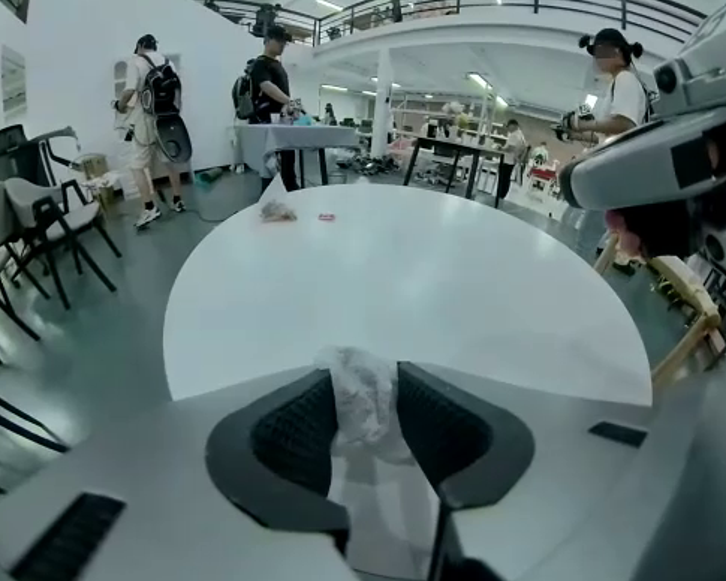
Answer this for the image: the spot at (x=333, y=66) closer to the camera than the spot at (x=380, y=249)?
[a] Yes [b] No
[b] No
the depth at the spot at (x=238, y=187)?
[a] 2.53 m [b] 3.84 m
[a] 2.53 m
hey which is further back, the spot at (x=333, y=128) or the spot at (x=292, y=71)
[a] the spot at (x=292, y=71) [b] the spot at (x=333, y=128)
[a] the spot at (x=292, y=71)
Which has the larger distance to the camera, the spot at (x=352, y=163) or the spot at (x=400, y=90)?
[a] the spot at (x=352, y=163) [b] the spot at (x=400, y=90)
[b] the spot at (x=400, y=90)
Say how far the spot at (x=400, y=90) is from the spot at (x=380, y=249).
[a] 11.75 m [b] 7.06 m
[b] 7.06 m
